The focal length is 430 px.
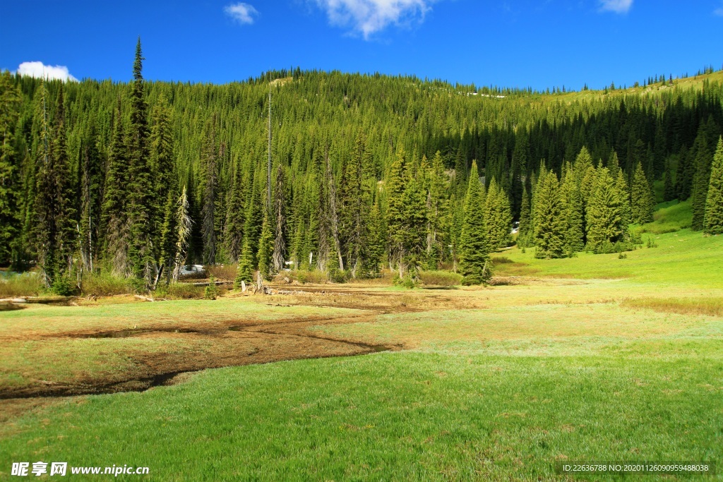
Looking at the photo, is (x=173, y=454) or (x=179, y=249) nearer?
(x=173, y=454)

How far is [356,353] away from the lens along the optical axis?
22.1 metres

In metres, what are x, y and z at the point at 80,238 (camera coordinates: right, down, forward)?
(-38.37, -0.29, 58.88)

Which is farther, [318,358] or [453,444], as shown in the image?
[318,358]

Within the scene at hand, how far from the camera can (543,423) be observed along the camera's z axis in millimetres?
10055

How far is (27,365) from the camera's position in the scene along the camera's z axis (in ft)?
55.3

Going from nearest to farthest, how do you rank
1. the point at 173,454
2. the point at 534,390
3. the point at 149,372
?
1. the point at 173,454
2. the point at 534,390
3. the point at 149,372

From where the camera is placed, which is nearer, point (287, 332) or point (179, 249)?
point (287, 332)

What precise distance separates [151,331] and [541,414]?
933 inches

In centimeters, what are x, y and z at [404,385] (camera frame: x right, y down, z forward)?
(142, 473, 1409)

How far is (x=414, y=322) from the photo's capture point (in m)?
31.1

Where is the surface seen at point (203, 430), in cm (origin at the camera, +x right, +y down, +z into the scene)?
(-373, 449, 1020)

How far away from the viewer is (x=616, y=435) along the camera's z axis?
9.21 meters

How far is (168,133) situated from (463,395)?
53165mm

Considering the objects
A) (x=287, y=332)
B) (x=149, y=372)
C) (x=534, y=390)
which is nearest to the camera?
(x=534, y=390)

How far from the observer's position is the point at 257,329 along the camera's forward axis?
95.4ft

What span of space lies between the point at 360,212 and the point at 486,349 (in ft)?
190

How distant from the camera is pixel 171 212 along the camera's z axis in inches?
2277

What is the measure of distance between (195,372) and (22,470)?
30.9 ft

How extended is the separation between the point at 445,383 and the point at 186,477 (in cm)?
867

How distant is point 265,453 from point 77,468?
356 cm

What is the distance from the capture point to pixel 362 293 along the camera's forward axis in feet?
176

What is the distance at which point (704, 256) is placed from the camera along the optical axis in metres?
63.1
